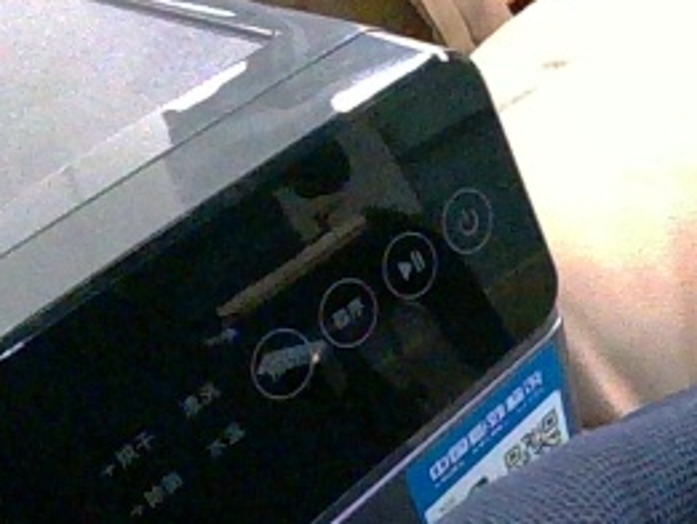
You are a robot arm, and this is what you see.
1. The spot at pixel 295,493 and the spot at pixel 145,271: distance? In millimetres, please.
About 75 millimetres apart.
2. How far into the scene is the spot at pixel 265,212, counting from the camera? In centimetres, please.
The camera is 27.4 centimetres from the spot at pixel 265,212.
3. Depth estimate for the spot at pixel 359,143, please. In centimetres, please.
Its depth is about 29.0 centimetres.
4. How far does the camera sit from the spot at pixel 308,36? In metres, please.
It's 0.341 metres away.
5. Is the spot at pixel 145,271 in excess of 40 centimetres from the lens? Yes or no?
No
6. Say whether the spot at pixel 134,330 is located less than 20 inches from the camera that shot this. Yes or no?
Yes
